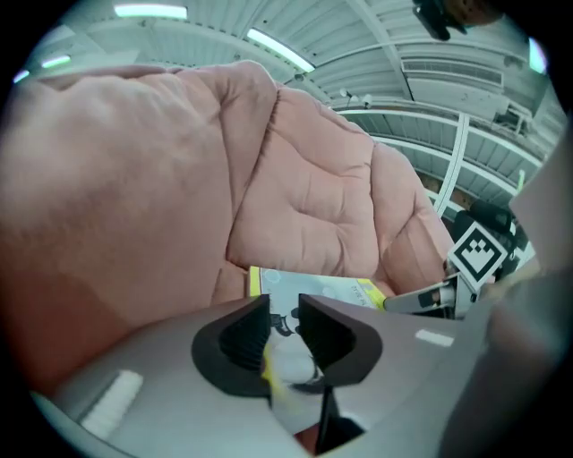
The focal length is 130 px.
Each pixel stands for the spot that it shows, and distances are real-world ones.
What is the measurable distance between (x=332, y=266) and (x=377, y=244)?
0.155 m

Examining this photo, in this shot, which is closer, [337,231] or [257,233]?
[257,233]

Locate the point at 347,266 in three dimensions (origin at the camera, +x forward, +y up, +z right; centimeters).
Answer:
(26.5, -8.0, 12.8)

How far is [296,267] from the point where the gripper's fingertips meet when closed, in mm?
114

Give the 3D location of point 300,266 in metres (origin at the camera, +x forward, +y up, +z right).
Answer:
(0.226, -0.065, 0.024)

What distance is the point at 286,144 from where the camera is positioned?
0.885 ft

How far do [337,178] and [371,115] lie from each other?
6.688 ft

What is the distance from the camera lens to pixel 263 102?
0.650ft

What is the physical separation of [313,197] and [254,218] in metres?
0.144

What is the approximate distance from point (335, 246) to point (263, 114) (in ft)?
0.972

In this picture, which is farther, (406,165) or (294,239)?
(406,165)

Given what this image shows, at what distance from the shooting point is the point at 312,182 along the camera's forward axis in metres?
0.293

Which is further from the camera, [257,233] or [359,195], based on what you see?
[359,195]

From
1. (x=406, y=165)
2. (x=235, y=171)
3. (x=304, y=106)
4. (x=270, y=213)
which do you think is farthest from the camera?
(x=406, y=165)

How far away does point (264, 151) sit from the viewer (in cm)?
24.4

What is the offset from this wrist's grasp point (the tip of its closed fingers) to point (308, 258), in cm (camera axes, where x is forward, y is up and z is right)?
(12.7, 0.0, 3.1)

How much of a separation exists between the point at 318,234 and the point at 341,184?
16.4cm

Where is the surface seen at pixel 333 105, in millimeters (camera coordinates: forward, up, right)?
(2383, 2822, 1077)

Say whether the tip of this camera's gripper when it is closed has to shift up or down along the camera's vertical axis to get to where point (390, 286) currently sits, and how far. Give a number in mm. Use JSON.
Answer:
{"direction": "down", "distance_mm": 91}

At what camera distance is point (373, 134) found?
1.805 metres

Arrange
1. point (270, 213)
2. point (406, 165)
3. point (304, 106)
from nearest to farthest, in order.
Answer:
point (270, 213) → point (304, 106) → point (406, 165)

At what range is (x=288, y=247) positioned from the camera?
0.741 feet

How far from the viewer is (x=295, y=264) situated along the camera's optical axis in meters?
0.223

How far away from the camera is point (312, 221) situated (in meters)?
0.276

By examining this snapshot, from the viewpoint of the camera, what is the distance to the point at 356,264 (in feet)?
0.893

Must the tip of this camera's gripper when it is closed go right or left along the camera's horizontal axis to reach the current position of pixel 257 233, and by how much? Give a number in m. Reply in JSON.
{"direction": "left", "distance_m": 0.053}

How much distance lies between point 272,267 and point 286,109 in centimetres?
34.5
